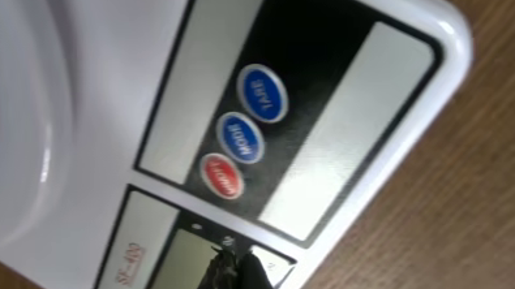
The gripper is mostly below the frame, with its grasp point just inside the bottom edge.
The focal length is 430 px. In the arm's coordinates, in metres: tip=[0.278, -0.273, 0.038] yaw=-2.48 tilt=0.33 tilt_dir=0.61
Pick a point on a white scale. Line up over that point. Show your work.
White scale: pixel (219, 74)
Going straight down, the gripper lands at: (273, 207)
Error right in the picture ≈ -0.014 m
Error up in the picture ≈ 0.039 m
Picture right, in the arm's axes = (cos(yaw), sin(yaw)) = (cos(-2.48), sin(-2.48)) = (-0.789, -0.614)
Picture up, in the arm's axes = (-sin(yaw), cos(yaw)) = (0.614, -0.789)
Move = error right × picture right + error up × picture up = -0.014 × (-0.789, -0.614) + 0.039 × (0.614, -0.789) = (0.035, -0.022) m
Target = tip + move = (0.278, -0.273) + (0.035, -0.022) = (0.313, -0.295) m
Distance to move = √(0.035² + (-0.022)²) = 0.041 m
Lined up to begin with (within 0.02 m)? 0.041 ≥ 0.02, so no
